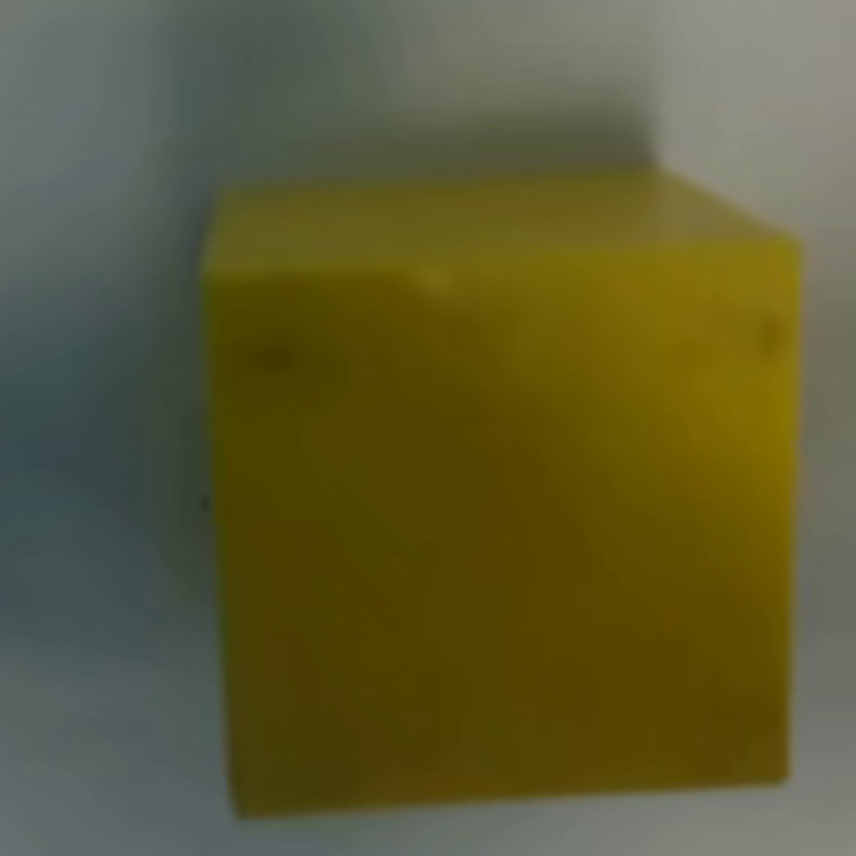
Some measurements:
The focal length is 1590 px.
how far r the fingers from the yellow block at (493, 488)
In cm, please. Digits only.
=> 2.8
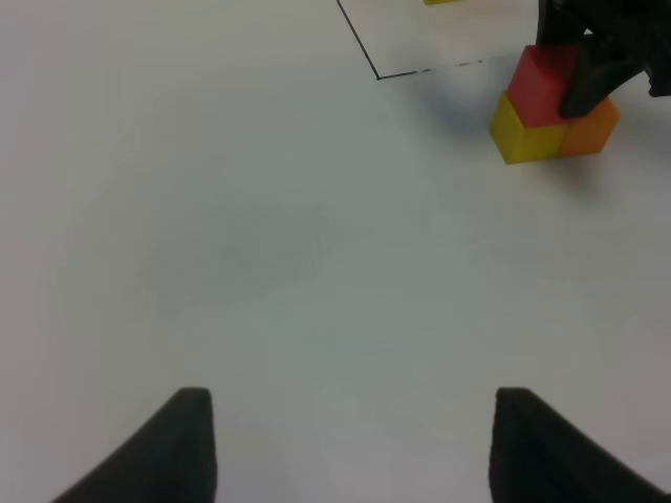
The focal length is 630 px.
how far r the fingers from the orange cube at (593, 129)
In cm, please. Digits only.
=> 39.9
